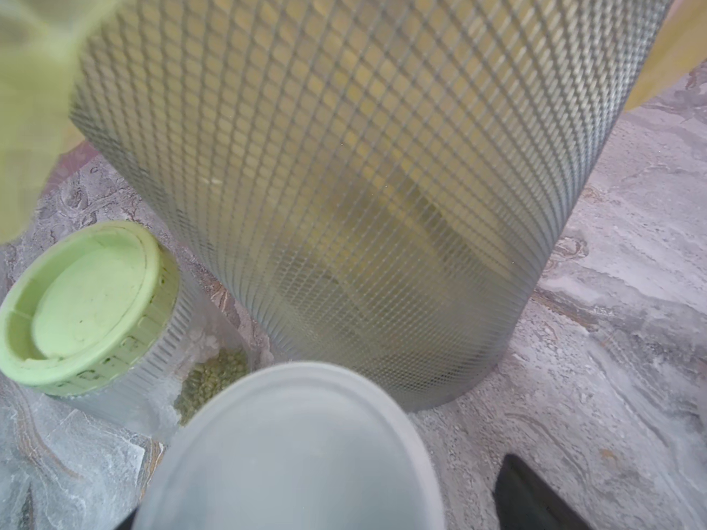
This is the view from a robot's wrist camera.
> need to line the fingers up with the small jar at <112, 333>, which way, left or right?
Left.
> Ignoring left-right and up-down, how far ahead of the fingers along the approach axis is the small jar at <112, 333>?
It's 6.1 cm.
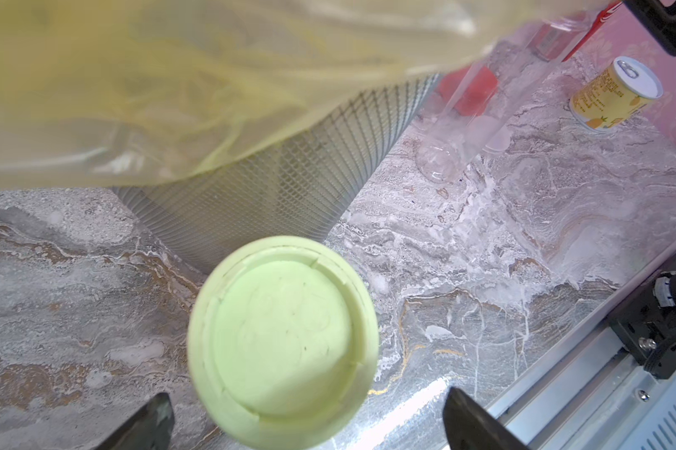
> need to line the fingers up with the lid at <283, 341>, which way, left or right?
Left.
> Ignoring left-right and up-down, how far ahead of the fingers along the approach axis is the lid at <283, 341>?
It's 2.6 cm.
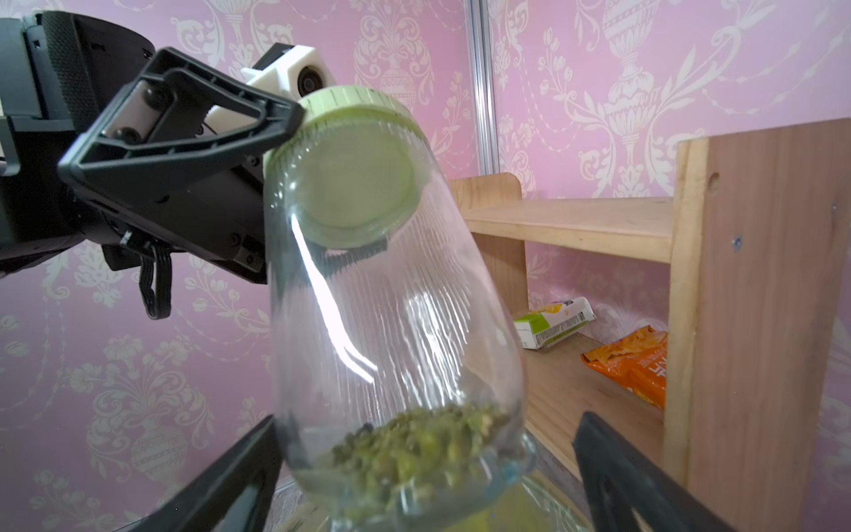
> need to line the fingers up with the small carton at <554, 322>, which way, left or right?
Right.
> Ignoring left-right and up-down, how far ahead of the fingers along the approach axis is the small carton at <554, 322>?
It's 32.3 cm.
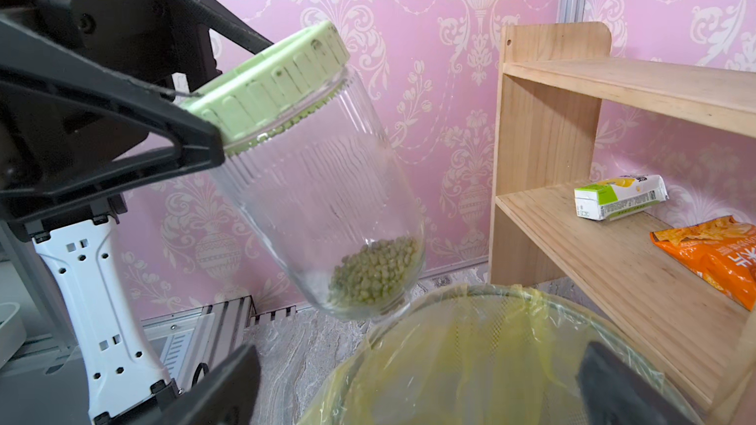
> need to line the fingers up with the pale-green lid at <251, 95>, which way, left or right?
Left.
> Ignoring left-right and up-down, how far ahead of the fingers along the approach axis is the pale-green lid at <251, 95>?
It's 5.2 cm.
